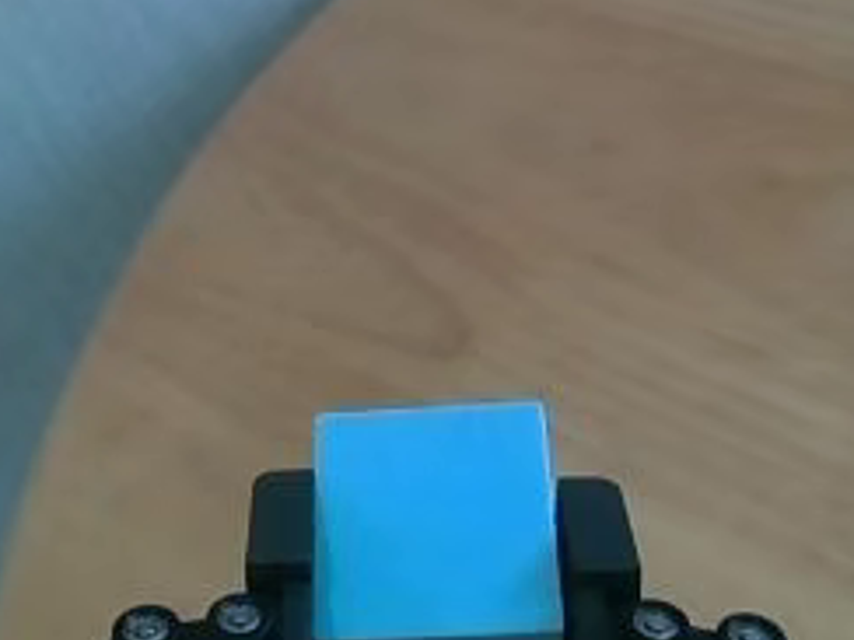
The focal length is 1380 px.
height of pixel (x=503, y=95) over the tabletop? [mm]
around 0 mm
